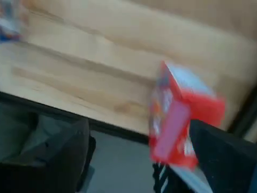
Query: does the red cereal box located at (181, 120) fall within 8 cm of gripper tips
(Y/N)
Result: Y.
